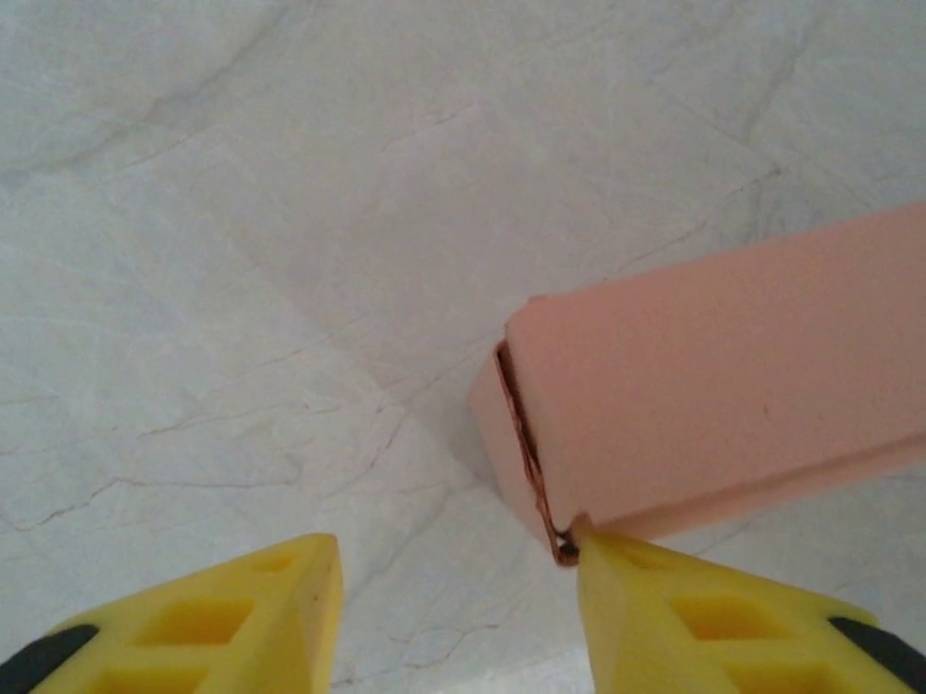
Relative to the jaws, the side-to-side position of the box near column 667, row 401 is 3.4 centimetres to the right.
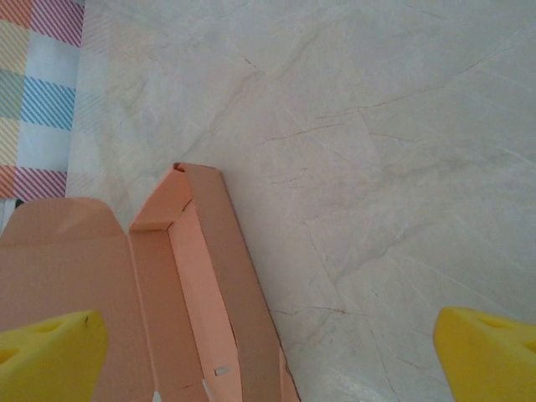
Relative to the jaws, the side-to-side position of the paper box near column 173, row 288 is 8.5 centimetres to the left.
